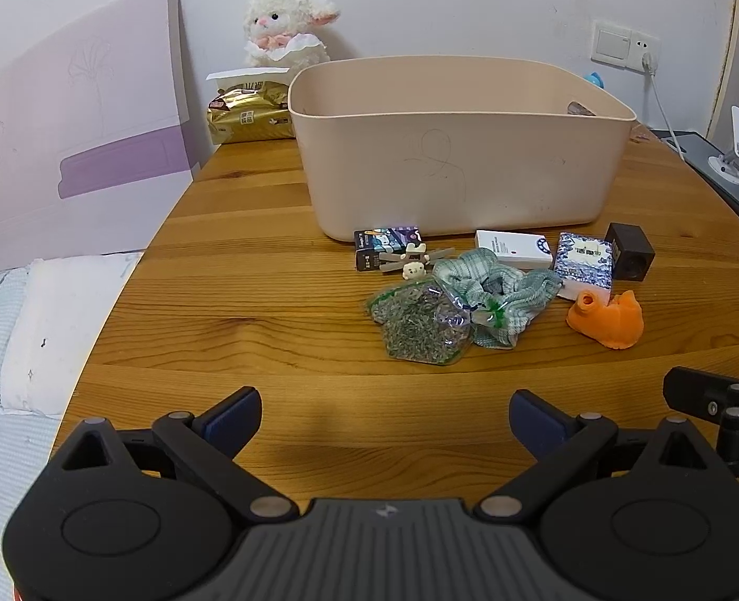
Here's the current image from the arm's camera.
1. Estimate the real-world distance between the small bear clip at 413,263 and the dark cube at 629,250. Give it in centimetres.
17.2 centimetres
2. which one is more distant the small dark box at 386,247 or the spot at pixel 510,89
the spot at pixel 510,89
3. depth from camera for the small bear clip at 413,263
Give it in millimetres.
283 millimetres
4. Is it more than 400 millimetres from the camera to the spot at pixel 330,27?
yes
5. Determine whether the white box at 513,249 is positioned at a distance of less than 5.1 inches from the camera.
no
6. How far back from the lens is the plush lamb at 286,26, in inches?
18.8 inches
